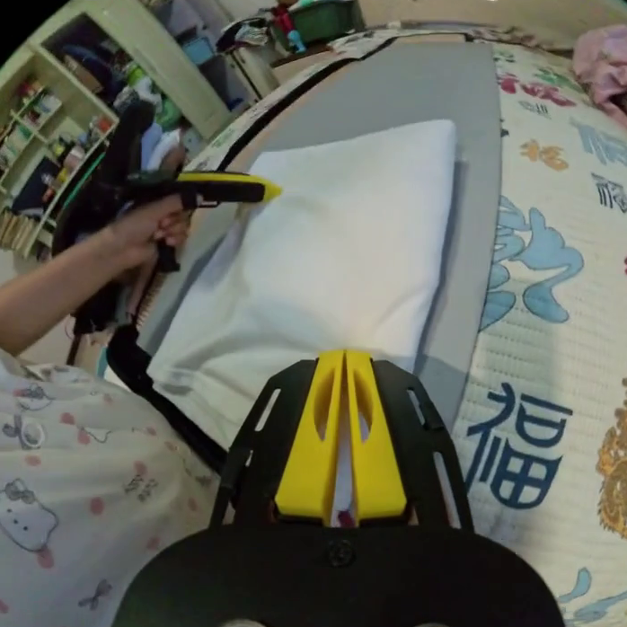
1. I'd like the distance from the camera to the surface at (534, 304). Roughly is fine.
7 inches
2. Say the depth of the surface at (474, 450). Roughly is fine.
6 inches
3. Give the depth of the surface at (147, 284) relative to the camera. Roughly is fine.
19 inches
